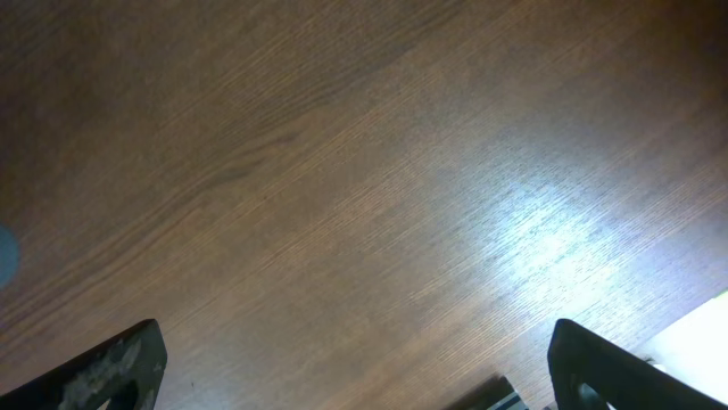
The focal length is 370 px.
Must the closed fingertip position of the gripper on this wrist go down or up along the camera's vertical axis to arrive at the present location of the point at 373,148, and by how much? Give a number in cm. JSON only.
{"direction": "up", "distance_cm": 8.3}

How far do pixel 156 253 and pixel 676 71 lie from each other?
49.0cm

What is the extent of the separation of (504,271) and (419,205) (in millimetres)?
108

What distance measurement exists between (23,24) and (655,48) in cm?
52.0

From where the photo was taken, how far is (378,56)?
30.6cm

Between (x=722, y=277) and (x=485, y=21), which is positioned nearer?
(x=485, y=21)

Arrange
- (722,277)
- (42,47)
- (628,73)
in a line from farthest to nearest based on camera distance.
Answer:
(722,277)
(628,73)
(42,47)

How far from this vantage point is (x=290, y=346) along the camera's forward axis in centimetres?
35.5

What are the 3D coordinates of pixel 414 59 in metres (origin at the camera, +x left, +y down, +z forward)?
(-0.045, -0.120, 0.309)

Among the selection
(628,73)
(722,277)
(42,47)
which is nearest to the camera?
(42,47)

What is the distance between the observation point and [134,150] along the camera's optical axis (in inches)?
12.11

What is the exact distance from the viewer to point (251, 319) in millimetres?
346

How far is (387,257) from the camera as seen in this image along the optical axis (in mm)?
343

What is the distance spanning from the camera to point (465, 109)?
32.0 cm

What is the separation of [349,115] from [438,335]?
22.7cm

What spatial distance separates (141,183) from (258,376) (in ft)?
0.69

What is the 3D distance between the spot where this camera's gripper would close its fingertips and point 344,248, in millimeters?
244

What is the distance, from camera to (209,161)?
0.31 metres

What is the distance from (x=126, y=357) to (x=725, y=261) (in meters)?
0.51

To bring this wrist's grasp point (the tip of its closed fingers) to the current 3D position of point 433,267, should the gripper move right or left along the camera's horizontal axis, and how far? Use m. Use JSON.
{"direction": "right", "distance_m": 0.069}

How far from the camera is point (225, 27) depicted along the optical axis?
294mm

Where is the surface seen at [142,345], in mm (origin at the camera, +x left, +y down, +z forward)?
(50, 33, 84)

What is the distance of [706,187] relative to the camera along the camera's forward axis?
350 millimetres

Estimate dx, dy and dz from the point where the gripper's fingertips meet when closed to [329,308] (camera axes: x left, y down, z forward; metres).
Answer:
(0.029, 0.064, 0.255)

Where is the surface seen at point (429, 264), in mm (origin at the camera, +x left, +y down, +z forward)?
(-65, 57, 348)

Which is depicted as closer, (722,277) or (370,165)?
(370,165)

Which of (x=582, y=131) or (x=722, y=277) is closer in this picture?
(x=582, y=131)
